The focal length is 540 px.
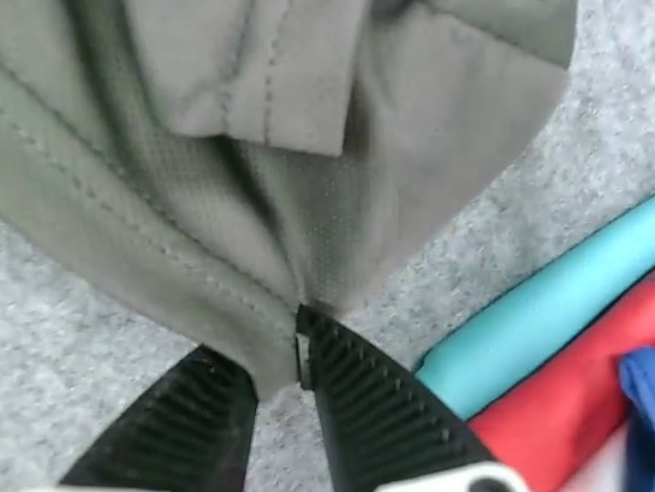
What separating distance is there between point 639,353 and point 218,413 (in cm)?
9.5

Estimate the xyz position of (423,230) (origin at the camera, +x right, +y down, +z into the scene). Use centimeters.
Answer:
(2.5, -0.4, 14.1)

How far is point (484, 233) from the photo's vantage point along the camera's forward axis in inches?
6.14

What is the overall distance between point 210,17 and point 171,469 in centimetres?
7.7

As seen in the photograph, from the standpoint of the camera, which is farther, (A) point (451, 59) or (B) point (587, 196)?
(B) point (587, 196)

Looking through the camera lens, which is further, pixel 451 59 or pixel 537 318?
pixel 537 318

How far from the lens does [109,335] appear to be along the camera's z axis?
0.14 meters

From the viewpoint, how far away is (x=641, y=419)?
134 millimetres

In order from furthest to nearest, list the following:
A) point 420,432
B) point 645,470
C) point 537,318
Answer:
point 537,318
point 645,470
point 420,432

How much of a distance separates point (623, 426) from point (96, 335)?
0.13 m

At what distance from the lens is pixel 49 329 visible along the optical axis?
0.13 metres

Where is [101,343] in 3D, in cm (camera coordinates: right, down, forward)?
(-5.6, 2.4, 13.5)

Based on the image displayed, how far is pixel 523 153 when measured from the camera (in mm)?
150

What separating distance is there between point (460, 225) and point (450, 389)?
45 millimetres

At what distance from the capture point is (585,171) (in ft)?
0.52

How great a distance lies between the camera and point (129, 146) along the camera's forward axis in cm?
11.0

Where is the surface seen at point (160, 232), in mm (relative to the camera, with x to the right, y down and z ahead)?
(-34, -3, 112)

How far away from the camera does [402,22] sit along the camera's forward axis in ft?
0.41

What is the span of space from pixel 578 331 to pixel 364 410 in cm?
8.4

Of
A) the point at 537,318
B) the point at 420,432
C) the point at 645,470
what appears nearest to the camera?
the point at 420,432

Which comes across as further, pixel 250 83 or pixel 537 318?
pixel 537 318

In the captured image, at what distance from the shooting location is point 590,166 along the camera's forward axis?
15.9 cm
